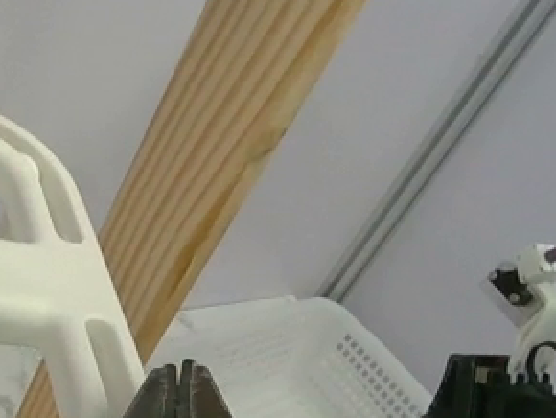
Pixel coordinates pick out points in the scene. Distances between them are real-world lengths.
Point 160,167 lies at a distance from point 478,269 of about 67.8 centimetres.
Checking point 190,388 against point 478,269, the one with less depth is point 190,388.
Relative to the camera, point 137,22 sits at a depth of 58.5 centimetres.
The vector from point 137,22 to point 326,353 has a length of 44.6 centimetres.
